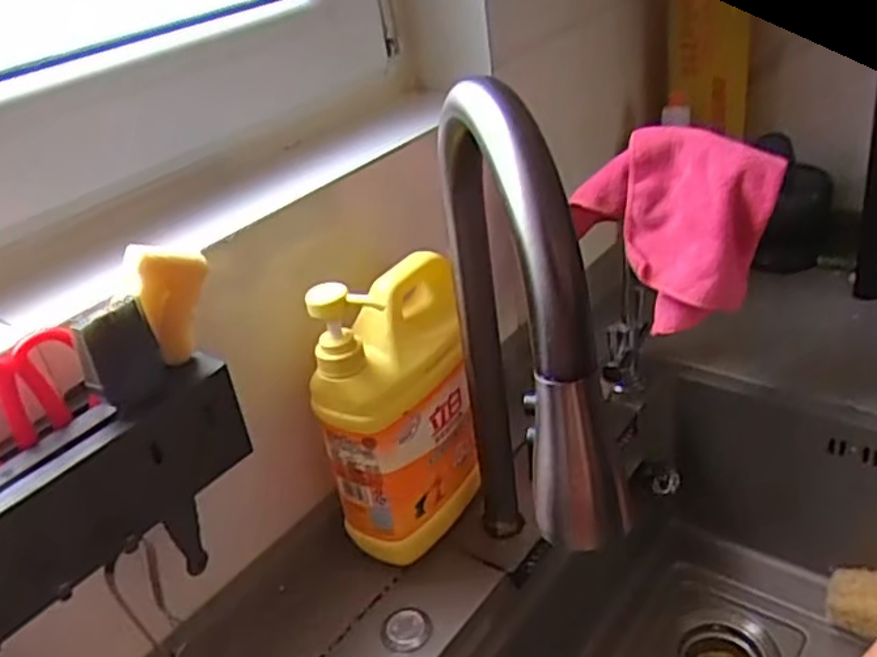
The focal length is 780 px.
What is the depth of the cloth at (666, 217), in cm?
67.5
